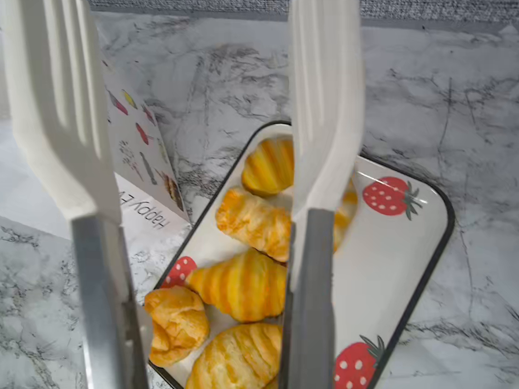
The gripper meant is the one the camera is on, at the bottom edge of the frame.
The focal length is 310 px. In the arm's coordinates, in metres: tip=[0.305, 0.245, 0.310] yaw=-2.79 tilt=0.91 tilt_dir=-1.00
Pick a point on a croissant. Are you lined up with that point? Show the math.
Croissant: at (238, 364)
Spot straight below the gripper: (297, 365)
Error right in the image ≈ -0.056 m
Error up in the image ≈ 0.001 m
Image right, in the arm's axes = (cos(yaw), sin(yaw)) = (cos(-2.79), sin(-2.79)) = (-0.939, -0.344)
Image up, in the arm's axes = (-sin(yaw), cos(yaw)) = (0.344, -0.939)
Move = error right × image right + error up × image up = -0.056 × (-0.939, -0.344) + 0.001 × (0.344, -0.939) = (0.053, 0.018) m
New position = tip + move = (0.305, 0.245) + (0.053, 0.018) = (0.358, 0.263) m
Distance to move = √(0.053² + 0.018²) = 0.056 m
Lined up (within 0.02 m)? 0.056 ≥ 0.02, so no
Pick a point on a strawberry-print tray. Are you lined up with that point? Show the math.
Strawberry-print tray: at (388, 253)
Spot straight below the gripper: (297, 365)
Error right in the image ≈ 0.115 m
Error up in the image ≈ 0.113 m
Image right, in the arm's axes = (cos(yaw), sin(yaw)) = (cos(-2.79), sin(-2.79)) = (-0.939, -0.344)
Image up, in the arm's axes = (-sin(yaw), cos(yaw)) = (0.344, -0.939)
Move = error right × image right + error up × image up = 0.115 × (-0.939, -0.344) + 0.113 × (0.344, -0.939) = (-0.069, -0.146) m
New position = tip + move = (0.305, 0.245) + (-0.069, -0.146) = (0.236, 0.099) m
Distance to move = √((-0.069)² + (-0.146)²) = 0.161 m
Lined up (within 0.02 m)? 0.161 ≥ 0.02, so no
